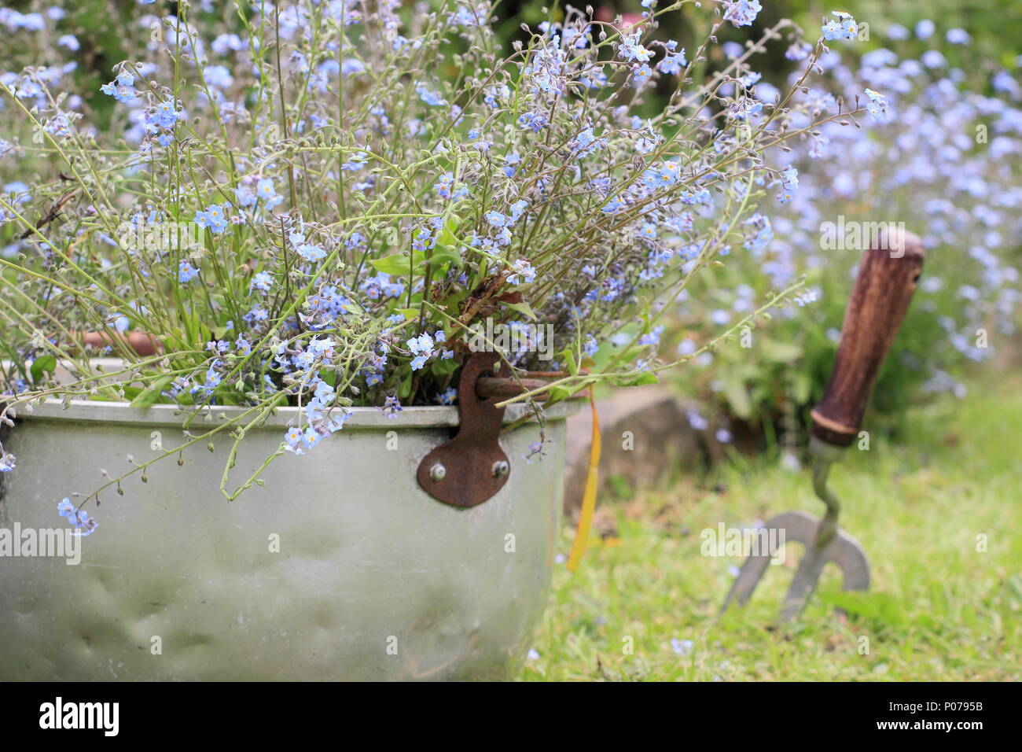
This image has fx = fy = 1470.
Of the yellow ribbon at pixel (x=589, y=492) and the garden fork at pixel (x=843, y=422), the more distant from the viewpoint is the garden fork.
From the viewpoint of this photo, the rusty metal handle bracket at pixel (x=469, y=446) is 68.3 centimeters away.
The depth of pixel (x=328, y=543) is 66.4 centimeters.
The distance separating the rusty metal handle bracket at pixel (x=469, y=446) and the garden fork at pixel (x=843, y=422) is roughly 32.6 centimeters.
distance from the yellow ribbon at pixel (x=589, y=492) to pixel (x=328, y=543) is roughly 15.6 centimeters
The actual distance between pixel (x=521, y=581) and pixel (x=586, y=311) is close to 13.8 centimeters.
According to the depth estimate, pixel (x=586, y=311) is 73.7 centimeters from the camera.
